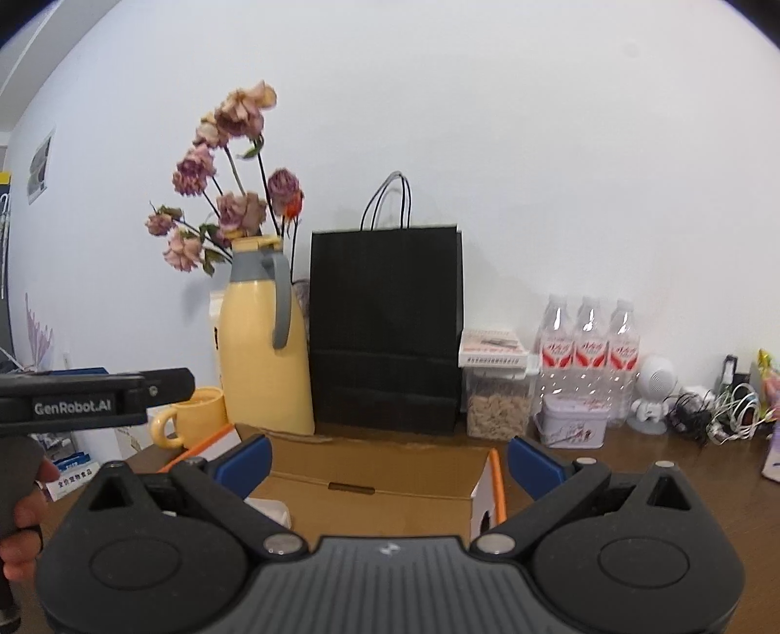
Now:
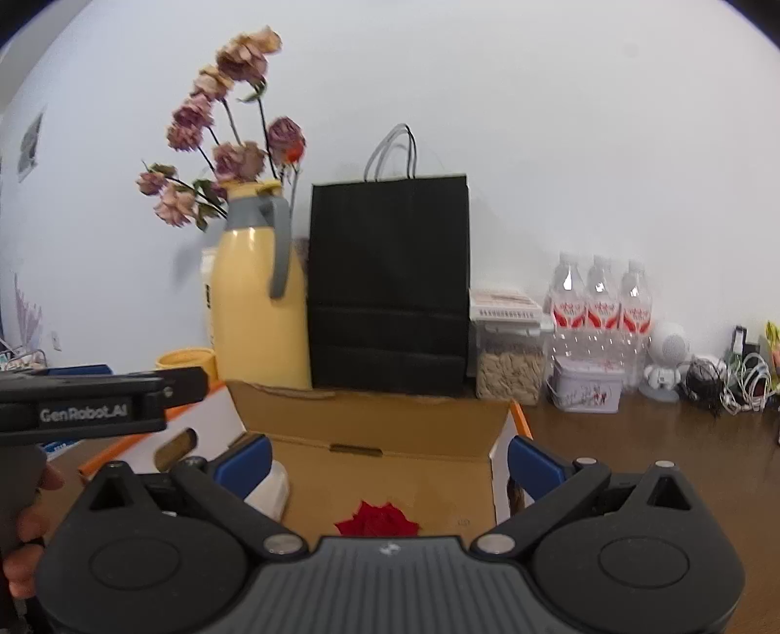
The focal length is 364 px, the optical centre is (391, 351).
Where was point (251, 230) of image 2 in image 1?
[255, 283]
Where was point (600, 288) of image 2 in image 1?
[588, 327]
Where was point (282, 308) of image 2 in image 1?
[285, 356]
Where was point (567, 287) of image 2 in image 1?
[556, 327]
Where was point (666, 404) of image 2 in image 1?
[653, 437]
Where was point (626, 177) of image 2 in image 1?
[616, 215]
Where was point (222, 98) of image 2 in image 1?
[224, 145]
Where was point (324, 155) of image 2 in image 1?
[323, 197]
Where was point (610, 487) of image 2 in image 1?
on the gripper
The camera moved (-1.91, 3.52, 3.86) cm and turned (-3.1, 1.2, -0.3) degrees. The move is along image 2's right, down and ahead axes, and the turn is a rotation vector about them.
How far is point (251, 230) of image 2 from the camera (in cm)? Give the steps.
In image 1: (255, 283)
Lens distortion: too large to triangulate
Estimated depth ≈ 43.0 cm
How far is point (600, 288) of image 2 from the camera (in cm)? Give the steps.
In image 1: (588, 327)
Lens distortion: too large to triangulate
Estimated depth ≈ 52.6 cm
